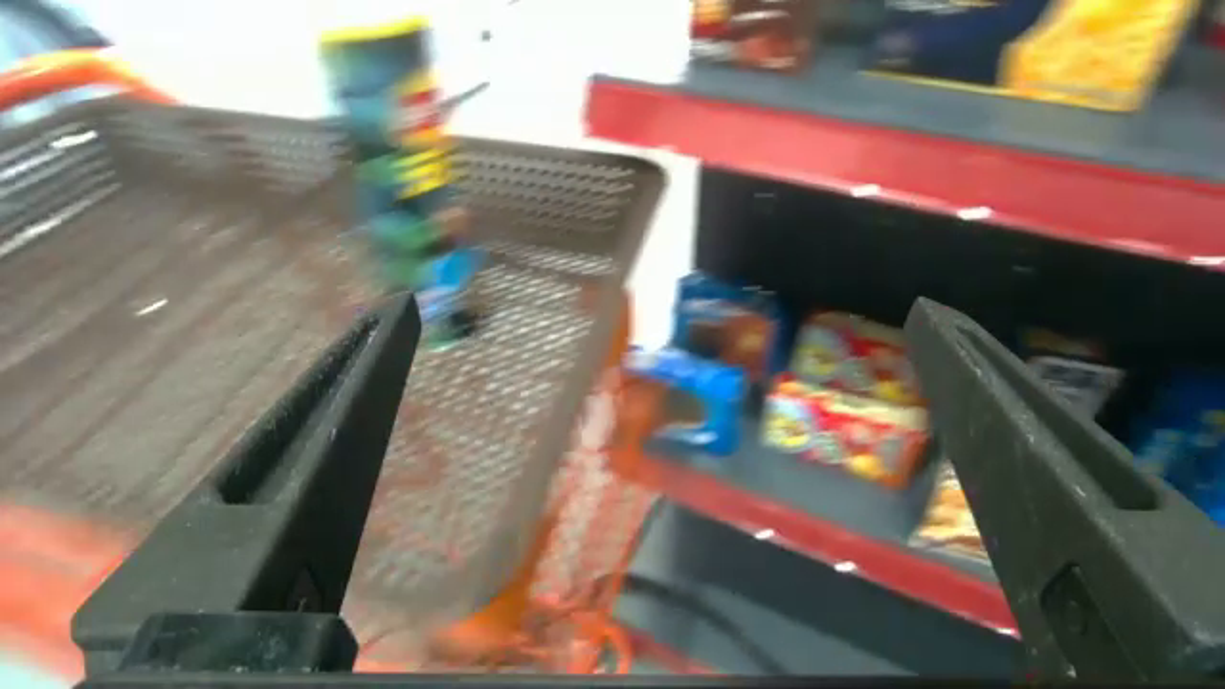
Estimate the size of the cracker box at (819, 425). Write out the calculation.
Real size ≈ 15.8 cm
Opposite edges: (763, 412), (921, 450)
Size in pixels = √((921 - 763)² + (450 - 412)²) = 163 px
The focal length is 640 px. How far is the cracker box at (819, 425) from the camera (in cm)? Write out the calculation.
Depth = focal length · real size / size in pixels = 640 · 15.8 / 163 = 62.0 cm
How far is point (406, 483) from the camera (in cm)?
36.0
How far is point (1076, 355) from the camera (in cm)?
58.7
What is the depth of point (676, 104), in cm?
43.0
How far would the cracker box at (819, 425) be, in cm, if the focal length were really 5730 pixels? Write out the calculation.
Depth = focal length · real size / size in pixels = 5730 · 15.8 / 163 = 555.4 cm
